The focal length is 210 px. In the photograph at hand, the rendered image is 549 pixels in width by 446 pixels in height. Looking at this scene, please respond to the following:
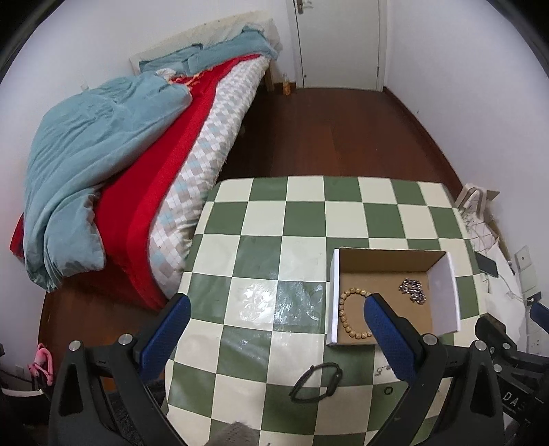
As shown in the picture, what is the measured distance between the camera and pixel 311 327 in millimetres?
275

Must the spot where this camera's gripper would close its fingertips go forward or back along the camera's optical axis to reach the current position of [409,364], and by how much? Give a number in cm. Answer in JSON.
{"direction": "back", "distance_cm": 7.5}

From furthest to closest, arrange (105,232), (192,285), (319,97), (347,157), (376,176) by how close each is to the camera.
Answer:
(319,97) > (347,157) > (376,176) > (105,232) > (192,285)

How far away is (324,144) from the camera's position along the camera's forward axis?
119.5cm

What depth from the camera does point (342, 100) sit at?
1.561 meters

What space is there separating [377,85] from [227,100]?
185.3 cm

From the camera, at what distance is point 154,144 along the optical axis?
0.528m

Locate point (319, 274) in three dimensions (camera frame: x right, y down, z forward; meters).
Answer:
(0.067, 0.064, 0.317)

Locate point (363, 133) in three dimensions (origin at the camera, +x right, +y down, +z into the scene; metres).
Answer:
(0.594, -0.678, 1.234)

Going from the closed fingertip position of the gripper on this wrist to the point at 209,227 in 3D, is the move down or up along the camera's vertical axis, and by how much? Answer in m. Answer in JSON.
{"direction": "up", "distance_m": 0.046}

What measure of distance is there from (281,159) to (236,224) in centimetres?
87.3

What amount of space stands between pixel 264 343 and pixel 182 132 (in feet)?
2.002

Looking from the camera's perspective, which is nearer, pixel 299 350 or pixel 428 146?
pixel 299 350

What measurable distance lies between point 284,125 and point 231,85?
0.620m

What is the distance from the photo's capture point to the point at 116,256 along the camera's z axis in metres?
0.357

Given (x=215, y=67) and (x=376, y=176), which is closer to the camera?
(x=376, y=176)

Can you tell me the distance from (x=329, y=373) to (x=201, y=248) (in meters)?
0.297

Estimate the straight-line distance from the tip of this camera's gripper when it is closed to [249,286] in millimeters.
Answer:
201

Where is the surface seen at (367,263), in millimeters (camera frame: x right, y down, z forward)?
(132, 44, 282)

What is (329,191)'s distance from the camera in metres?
0.404

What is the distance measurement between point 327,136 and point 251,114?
708 millimetres

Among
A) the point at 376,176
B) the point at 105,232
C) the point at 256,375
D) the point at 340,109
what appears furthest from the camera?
the point at 340,109

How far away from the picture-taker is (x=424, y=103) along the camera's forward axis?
1.031 metres

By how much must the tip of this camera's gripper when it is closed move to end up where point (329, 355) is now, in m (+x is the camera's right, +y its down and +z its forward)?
(0.074, 0.134, 0.119)

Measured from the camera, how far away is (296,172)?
3.552 ft

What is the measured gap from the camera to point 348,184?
40.8cm

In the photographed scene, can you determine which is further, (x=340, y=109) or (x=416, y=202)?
(x=340, y=109)
